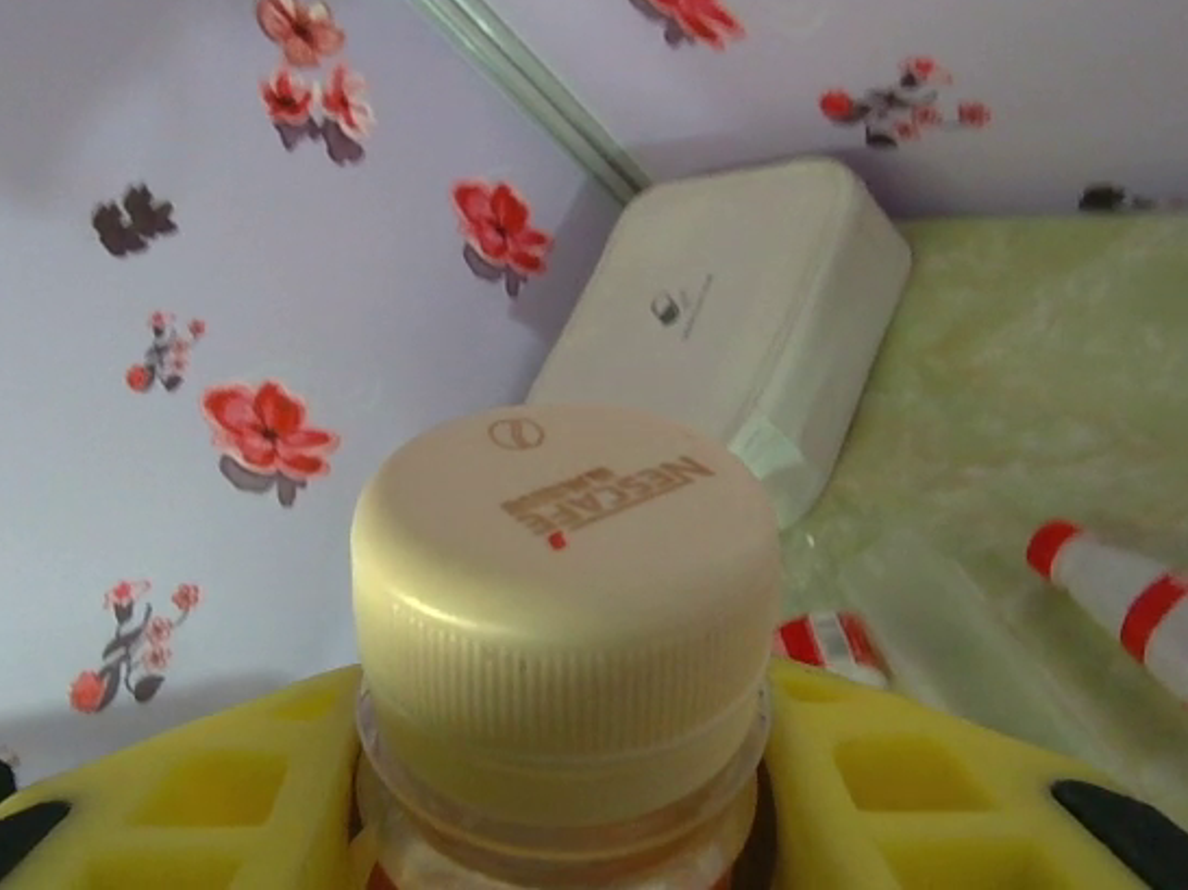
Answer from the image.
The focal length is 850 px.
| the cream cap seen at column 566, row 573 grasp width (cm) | 3.5 |
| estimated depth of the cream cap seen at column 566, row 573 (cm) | 6.4 |
